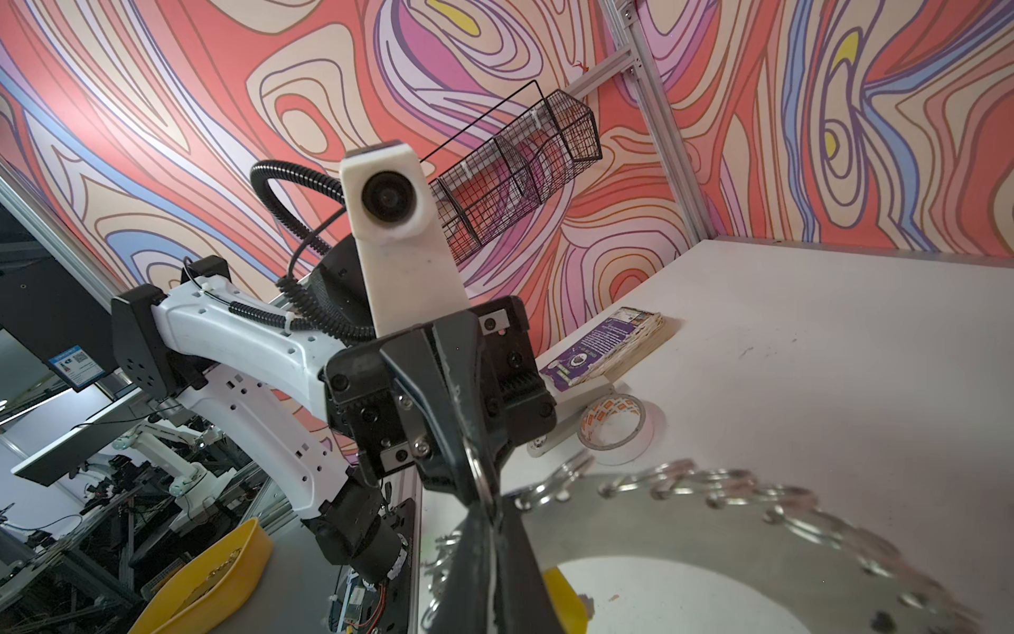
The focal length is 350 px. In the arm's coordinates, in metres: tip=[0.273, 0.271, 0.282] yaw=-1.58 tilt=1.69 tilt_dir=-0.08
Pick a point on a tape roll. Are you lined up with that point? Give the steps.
Tape roll: at (611, 423)
Where the gripper would land if lowered straight down: (482, 517)
Gap right in the picture ≈ 0.046 m
Gap up in the picture ≈ 0.325 m
Picture right, in the arm's axes = (cos(yaw), sin(yaw)) = (cos(-1.58), sin(-1.58)) = (-0.009, -1.000)
Picture up, in the arm's axes = (-sin(yaw), cos(yaw)) = (1.000, -0.009)
Move = gap right × picture right + gap up × picture up = 0.046 × (-0.009, -1.000) + 0.325 × (1.000, -0.009) = (0.325, -0.049) m
Goal = tip + move = (0.273, 0.271) + (0.325, -0.049) = (0.598, 0.222) m
Length of the move = √(0.325² + (-0.049)²) = 0.329 m
Lined up (within 0.02 m)? 0.329 ≥ 0.02, so no
